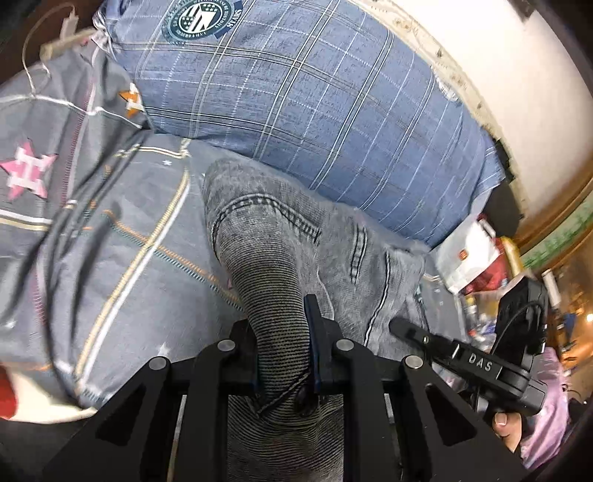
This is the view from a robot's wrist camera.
Would the big blue plaid pillow at pixel (315, 111) be farther from the viewpoint than the spot at pixel (393, 271)? Format: JSON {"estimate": true}
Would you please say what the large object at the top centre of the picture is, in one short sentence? It is a pillow.
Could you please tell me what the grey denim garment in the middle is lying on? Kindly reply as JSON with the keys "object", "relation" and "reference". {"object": "grey denim garment", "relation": "on", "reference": "bed"}
How far apart are the spot at pixel (439, 91) and the big blue plaid pillow at pixel (315, 111) in real space, point to point? In centimetres, please. Format: JSON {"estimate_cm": 36.5}
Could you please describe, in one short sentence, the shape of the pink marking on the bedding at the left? The pink marking is shaped like a star.
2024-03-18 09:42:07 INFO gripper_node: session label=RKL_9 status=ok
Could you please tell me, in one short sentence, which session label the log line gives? The session label is RKL_9.
